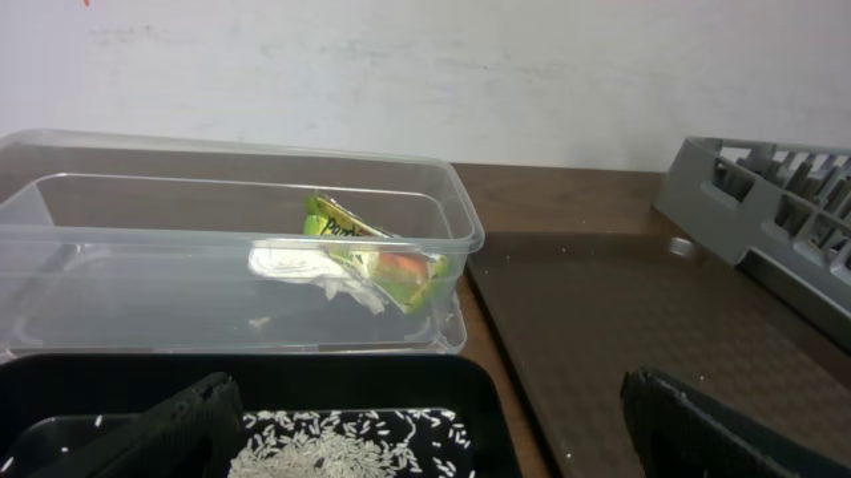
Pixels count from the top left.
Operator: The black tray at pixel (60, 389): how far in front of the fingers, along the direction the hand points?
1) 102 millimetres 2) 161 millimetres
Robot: 1) 102 millimetres
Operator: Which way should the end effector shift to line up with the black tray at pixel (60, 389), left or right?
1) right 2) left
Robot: 2) left
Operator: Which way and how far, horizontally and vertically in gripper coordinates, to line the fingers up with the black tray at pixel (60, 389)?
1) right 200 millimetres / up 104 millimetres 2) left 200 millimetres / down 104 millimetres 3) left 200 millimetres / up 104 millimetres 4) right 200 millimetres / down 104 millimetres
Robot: 2) left 200 millimetres / down 104 millimetres
